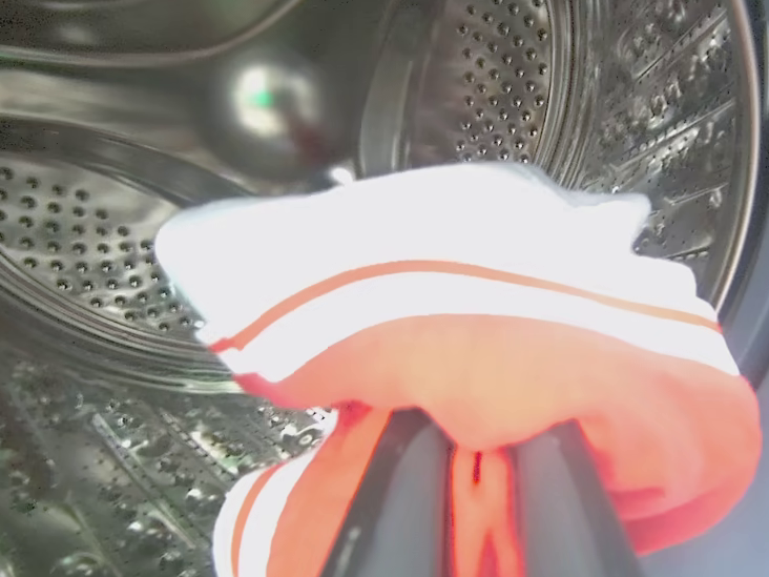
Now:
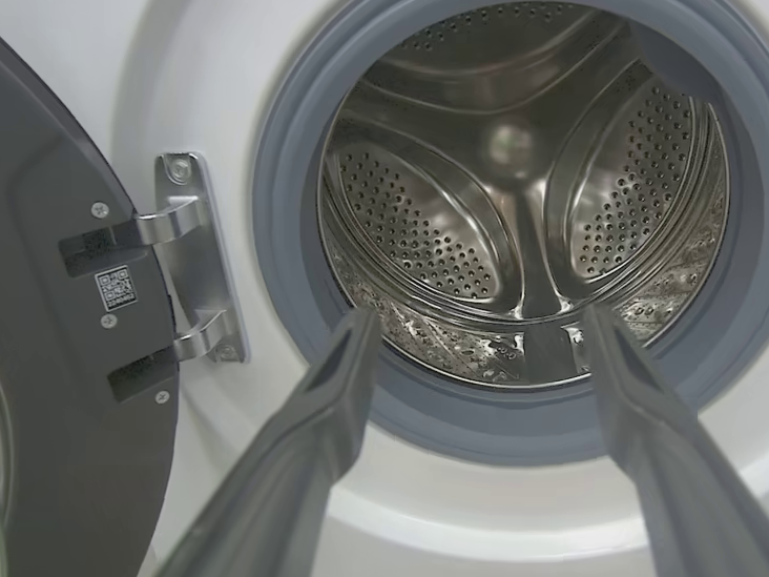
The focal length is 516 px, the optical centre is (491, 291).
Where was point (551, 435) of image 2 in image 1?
out of view
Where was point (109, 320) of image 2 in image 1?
out of view
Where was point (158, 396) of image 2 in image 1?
out of view
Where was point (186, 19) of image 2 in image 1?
out of view
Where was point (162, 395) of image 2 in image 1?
out of view
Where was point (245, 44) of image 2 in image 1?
out of view
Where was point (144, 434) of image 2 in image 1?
out of view
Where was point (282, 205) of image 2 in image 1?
out of view
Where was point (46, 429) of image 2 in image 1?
out of view
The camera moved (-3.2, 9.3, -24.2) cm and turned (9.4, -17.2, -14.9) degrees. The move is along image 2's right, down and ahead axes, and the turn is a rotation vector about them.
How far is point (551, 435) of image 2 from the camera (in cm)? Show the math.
In image 1: out of view, so can't triangulate
Depth by eye ≈ 38.7 cm
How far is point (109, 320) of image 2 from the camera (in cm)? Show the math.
In image 1: out of view, so can't triangulate
Depth by eye ≈ 26.5 cm
